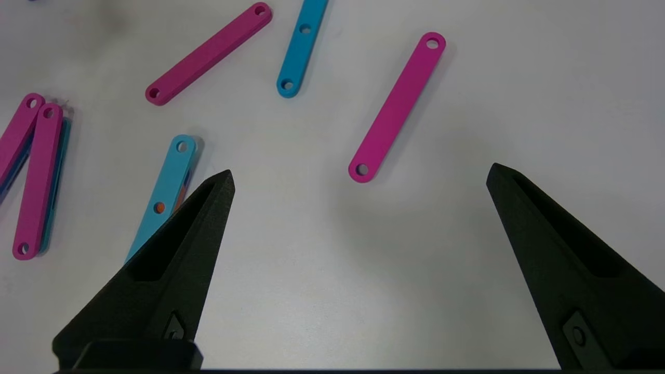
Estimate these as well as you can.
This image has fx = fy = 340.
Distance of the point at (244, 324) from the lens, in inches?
approximately 9.6 in
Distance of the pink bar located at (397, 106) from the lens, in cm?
approximately 25.0 cm
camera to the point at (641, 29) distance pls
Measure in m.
approximately 0.254 m
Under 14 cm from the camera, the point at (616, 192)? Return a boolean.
false
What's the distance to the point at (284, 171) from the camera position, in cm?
approximately 26.3 cm
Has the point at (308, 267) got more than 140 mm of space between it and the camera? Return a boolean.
true
